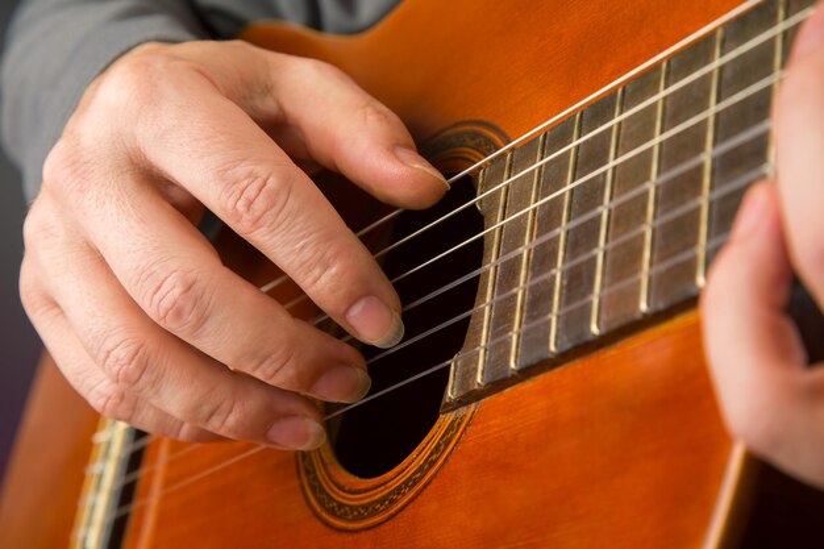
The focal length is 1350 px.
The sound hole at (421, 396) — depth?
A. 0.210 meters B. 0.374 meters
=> B. 0.374 meters
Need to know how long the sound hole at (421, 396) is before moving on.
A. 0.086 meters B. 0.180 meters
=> A. 0.086 meters
